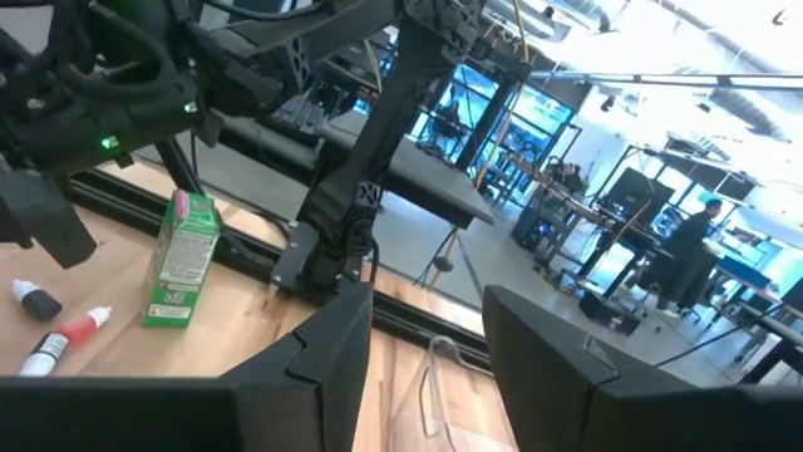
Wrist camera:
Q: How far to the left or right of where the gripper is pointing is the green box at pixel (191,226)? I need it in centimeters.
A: left: 20.1
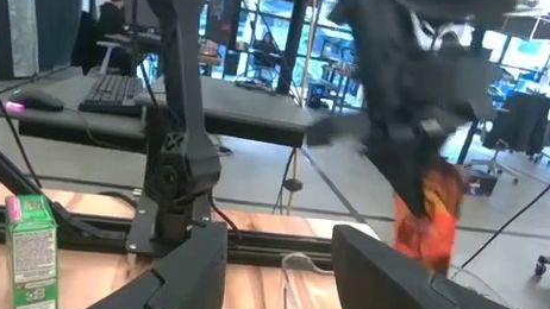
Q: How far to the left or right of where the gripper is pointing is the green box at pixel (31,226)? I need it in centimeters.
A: left: 22.4
